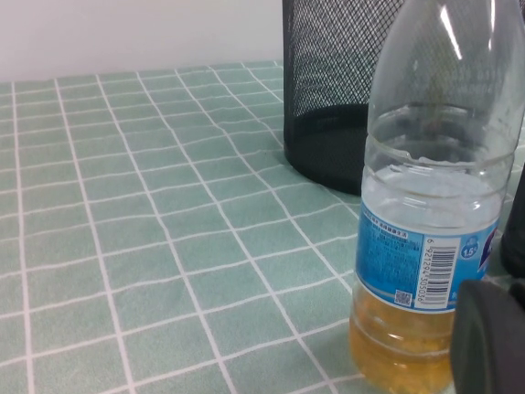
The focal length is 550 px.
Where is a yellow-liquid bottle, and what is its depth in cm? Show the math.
Pixel: (440, 207)
Endpoints: (363, 170), (504, 194)
Size in the image = sqrt((504 - 363)^2 + (194 - 170)^2) = 143 px
Physical size ≈ 6.0 cm
Distance = focal length * physical size / size in the image = 550 * 6.0 / 143 = 23.1 cm
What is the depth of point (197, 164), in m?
0.499
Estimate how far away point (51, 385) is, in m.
0.289
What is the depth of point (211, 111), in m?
0.601
